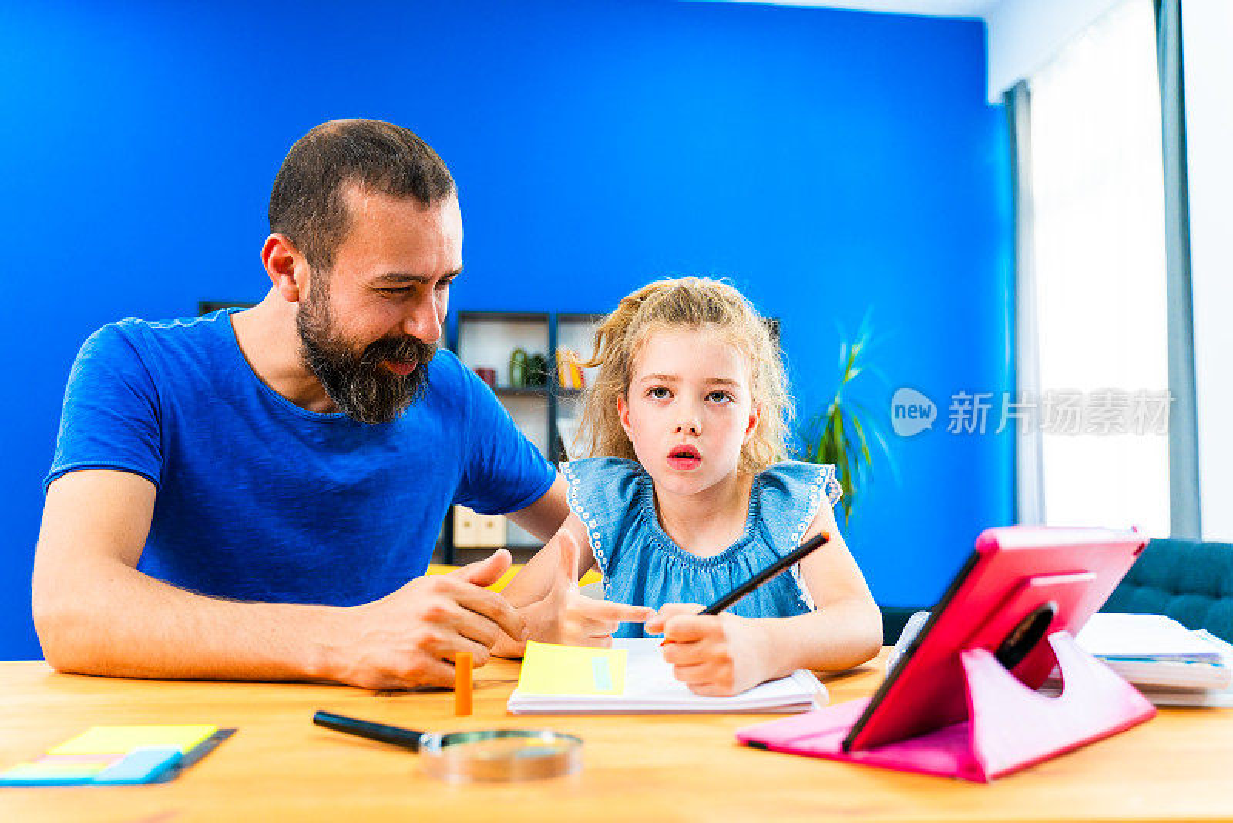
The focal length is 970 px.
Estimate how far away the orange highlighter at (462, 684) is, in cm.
85.7
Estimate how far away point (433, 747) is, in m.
0.66
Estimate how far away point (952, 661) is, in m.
0.69
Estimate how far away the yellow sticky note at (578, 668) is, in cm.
96.2
